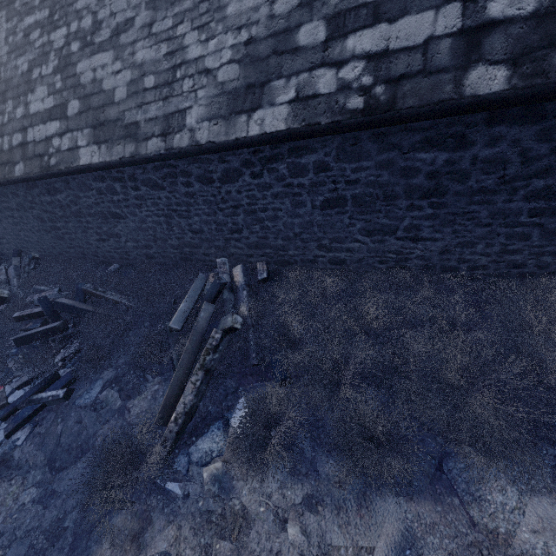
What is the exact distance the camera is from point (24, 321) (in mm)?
6660

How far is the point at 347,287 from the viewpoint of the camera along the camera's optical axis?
4.84 m

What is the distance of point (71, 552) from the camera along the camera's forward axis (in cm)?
337

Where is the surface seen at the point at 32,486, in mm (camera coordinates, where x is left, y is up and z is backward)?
(3597, -3062, -4074)

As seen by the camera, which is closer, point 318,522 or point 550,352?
point 318,522

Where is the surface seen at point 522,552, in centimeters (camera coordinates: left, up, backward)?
(-219, -246, -249)

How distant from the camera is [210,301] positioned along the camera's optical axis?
5055 mm

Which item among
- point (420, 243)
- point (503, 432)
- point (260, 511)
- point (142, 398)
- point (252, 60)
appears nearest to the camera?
point (503, 432)

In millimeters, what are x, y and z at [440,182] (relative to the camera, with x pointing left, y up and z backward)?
(-2004, 1181, -3420)

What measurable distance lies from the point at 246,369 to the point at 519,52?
4.84 metres

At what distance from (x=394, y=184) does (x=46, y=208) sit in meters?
7.69

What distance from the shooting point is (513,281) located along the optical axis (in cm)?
397

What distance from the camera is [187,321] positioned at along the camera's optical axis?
202 inches

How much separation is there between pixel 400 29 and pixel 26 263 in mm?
10471

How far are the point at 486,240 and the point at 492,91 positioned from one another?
194 cm

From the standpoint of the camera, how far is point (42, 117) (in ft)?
17.8

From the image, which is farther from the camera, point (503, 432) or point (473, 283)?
point (473, 283)

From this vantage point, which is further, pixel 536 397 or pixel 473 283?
pixel 473 283

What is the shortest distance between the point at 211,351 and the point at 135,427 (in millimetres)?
1555

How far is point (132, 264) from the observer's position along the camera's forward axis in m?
6.96

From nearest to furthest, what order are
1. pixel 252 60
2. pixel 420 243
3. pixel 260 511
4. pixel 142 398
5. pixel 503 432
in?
pixel 503 432 → pixel 260 511 → pixel 252 60 → pixel 420 243 → pixel 142 398

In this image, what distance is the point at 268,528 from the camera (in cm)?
304

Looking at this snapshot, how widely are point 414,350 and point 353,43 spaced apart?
371 centimetres
